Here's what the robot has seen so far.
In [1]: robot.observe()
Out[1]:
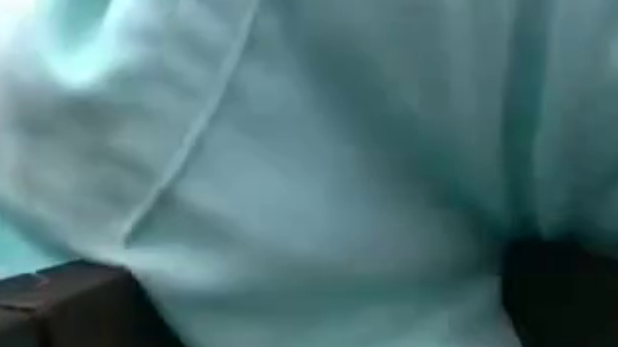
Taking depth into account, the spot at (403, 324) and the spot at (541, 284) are 0.02 metres apart.
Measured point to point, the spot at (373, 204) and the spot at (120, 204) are 0.03 metres apart.
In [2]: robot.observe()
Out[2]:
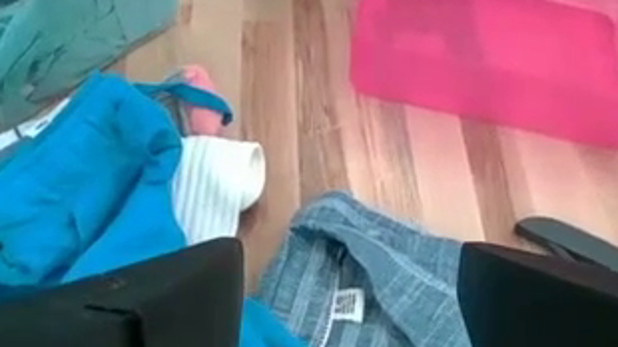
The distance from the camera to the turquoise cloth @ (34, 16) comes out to 0.42 metres.
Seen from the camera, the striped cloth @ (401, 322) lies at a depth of 0.36 metres.
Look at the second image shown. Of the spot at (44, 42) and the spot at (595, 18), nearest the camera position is the spot at (44, 42).
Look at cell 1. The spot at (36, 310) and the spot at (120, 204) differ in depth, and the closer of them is the spot at (36, 310).
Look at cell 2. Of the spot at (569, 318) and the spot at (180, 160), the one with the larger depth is the spot at (180, 160).
